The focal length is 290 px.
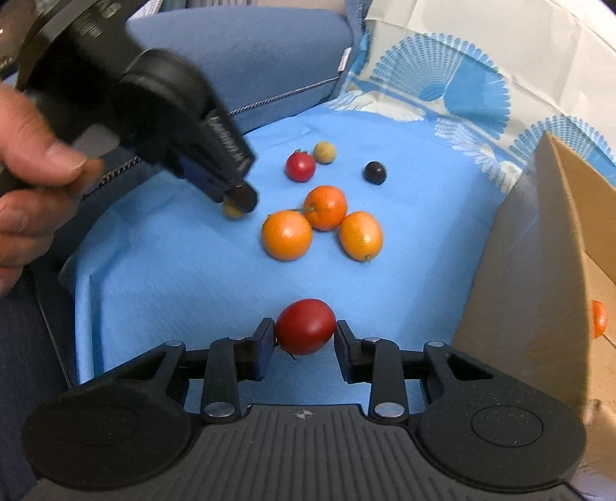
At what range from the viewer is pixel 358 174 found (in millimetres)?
317

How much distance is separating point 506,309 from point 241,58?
35.3cm

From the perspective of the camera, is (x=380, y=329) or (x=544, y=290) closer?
(x=544, y=290)

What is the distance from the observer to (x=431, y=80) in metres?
0.422

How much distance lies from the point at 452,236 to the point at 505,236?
0.065 metres

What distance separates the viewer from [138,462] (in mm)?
34

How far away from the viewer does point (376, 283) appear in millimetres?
227

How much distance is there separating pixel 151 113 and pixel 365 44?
0.527 metres

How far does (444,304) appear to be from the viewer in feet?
0.731

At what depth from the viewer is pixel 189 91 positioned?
0.089m

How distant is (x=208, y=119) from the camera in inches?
4.13

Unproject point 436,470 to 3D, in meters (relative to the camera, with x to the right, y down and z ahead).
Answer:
(0.023, 0.037, 0.036)

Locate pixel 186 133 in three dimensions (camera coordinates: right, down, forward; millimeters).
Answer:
(-51, -54, 108)

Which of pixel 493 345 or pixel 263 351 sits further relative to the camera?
pixel 493 345

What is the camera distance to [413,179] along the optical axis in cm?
32.8

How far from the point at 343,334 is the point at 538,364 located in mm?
88

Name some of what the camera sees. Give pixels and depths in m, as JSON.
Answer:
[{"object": "red tomato", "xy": [305, 326], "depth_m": 0.130}]

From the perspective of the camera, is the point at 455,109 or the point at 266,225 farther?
the point at 455,109
